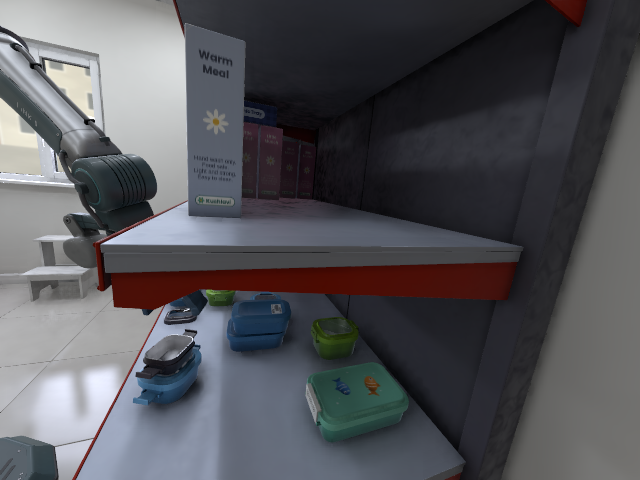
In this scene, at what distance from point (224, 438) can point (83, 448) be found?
1.203 m

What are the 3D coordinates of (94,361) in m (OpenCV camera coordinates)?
(-1.373, 0.740, 1.483)

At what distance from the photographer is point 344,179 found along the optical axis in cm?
81.3

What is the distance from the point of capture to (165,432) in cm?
37.5

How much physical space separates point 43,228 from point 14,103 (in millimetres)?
2964

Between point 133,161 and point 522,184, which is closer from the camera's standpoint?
point 522,184

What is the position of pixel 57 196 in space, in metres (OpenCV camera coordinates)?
(-2.481, -0.411, 2.301)

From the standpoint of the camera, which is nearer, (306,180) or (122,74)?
(306,180)

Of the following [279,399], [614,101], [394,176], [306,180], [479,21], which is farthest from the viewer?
[306,180]

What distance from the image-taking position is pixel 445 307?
0.429m

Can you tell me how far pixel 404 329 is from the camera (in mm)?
528

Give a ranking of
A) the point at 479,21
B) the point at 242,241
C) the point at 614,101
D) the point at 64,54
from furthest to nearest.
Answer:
the point at 64,54 > the point at 479,21 > the point at 614,101 > the point at 242,241

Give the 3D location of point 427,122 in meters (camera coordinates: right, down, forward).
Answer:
(0.210, -0.229, 0.475)

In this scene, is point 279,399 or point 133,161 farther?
point 279,399

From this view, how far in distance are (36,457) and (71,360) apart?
2.832 feet

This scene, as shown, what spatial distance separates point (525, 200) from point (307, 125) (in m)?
0.856

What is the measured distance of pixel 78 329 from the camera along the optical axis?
1.761m

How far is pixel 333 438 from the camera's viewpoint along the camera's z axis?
0.378 metres

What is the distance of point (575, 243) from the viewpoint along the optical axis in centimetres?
31.5

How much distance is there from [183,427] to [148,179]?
1.283 feet

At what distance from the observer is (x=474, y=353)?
37.8 centimetres

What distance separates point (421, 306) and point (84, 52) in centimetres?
339.0

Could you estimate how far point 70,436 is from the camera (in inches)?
41.71
